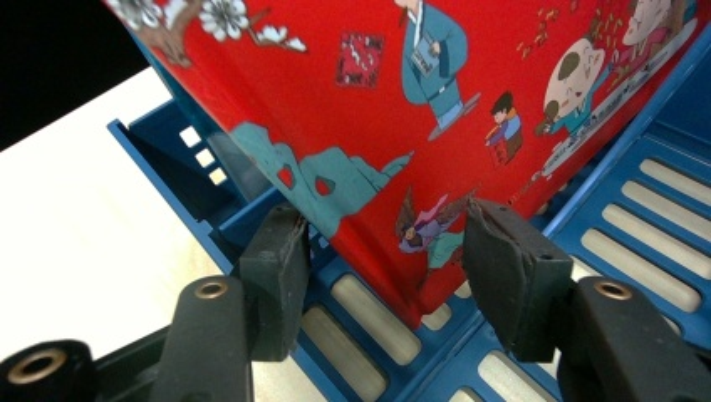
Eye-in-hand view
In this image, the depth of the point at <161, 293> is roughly 218 millimeters.
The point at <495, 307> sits 82 millimeters from the camera.
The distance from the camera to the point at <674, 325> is 178 millimeters.
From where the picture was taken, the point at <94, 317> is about 214 millimeters away.
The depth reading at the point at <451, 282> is 153 millimeters.
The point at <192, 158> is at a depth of 204 millimeters.
